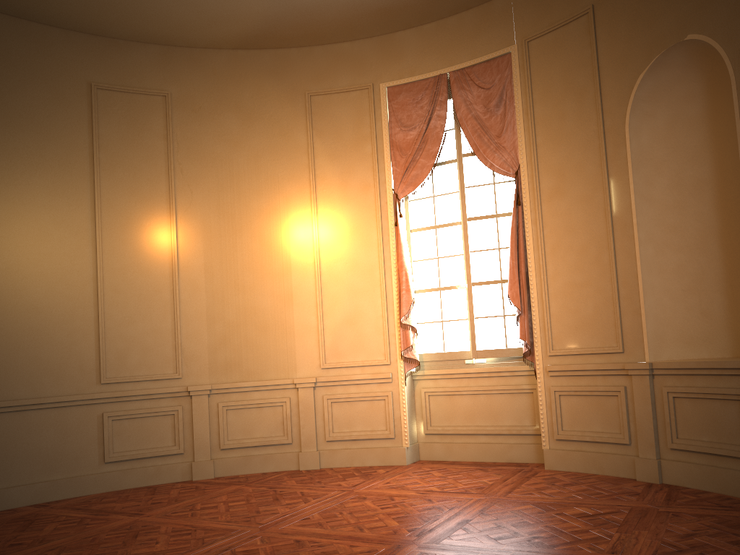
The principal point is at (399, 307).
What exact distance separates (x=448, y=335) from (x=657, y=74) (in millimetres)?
2898

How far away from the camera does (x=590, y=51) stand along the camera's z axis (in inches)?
206

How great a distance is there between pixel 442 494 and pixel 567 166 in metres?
2.87

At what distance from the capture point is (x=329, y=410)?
20.7ft

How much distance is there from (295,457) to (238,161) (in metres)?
3.00

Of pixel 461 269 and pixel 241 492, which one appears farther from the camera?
pixel 461 269

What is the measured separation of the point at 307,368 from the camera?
20.8 ft

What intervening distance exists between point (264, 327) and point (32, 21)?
11.3ft

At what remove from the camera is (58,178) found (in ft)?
19.0

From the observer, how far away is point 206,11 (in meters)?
5.79

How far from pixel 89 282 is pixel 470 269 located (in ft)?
11.5

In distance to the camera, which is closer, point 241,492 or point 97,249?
point 241,492

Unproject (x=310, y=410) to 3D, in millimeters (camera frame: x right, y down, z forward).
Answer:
(-873, 1015, 6273)

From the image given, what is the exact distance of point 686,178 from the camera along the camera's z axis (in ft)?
16.1

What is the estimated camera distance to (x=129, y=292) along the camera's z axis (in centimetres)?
602

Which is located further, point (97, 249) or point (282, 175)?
point (282, 175)

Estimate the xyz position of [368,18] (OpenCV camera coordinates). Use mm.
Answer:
(-292, -2749, 6102)

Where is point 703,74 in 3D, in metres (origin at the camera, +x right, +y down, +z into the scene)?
(2.24, -1.72, 4.73)

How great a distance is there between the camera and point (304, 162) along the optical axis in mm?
6492

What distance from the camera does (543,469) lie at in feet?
18.1

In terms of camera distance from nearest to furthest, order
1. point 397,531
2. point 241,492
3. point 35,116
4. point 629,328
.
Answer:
1. point 397,531
2. point 629,328
3. point 241,492
4. point 35,116

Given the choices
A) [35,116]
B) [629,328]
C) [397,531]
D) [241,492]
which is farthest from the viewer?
[35,116]

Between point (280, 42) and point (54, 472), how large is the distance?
15.0 ft
